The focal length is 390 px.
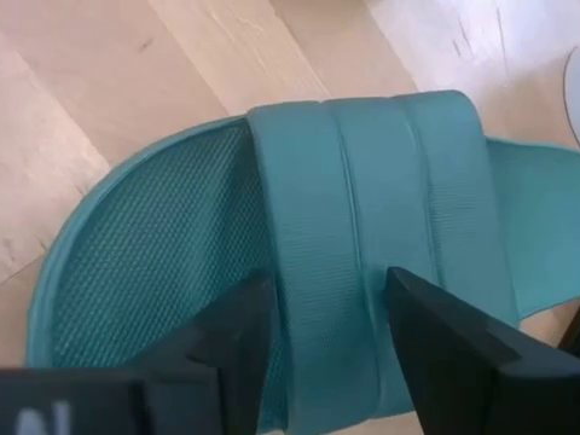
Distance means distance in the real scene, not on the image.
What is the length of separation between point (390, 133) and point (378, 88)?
0.282ft

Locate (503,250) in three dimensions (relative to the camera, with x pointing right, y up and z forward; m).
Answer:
(0.067, -0.010, 0.120)

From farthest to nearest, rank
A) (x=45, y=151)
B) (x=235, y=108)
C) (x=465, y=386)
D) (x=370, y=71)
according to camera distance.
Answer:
(x=370, y=71) > (x=235, y=108) > (x=45, y=151) > (x=465, y=386)

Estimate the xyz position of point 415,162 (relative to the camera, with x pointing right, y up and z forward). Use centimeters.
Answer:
(3.7, 1.6, 11.5)

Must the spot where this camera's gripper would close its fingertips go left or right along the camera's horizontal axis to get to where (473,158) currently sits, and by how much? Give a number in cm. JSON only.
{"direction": "right", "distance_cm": 4.4}

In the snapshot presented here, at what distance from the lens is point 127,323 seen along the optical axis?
0.342 ft

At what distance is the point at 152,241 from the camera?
0.109 metres

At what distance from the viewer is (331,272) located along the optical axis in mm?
105

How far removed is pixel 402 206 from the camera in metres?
0.111

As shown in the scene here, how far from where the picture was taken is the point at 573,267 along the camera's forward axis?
6.97 inches

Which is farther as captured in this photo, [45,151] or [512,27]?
[512,27]

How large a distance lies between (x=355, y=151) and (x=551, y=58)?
234 mm

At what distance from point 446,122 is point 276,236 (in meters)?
0.066

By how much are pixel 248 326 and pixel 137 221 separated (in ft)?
0.181

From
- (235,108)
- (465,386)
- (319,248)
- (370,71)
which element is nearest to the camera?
(465,386)

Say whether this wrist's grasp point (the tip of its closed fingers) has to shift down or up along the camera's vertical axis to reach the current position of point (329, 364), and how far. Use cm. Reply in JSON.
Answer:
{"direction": "down", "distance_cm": 2.1}

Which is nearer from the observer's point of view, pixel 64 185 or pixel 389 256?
pixel 389 256

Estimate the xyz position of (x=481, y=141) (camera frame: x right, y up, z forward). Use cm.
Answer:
(6.2, 2.4, 12.4)

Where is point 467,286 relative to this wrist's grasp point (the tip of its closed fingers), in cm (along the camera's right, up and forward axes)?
(3.8, -0.3, 0.6)

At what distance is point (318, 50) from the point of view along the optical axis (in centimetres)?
17.8

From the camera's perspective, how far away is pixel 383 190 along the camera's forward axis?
110mm

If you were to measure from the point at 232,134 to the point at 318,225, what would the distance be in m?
0.042

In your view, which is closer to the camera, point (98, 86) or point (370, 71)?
point (98, 86)

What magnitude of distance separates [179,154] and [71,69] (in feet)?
0.181

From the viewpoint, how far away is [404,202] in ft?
0.366

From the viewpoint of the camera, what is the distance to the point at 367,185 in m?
0.109

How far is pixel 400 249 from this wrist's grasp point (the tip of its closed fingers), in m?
0.019
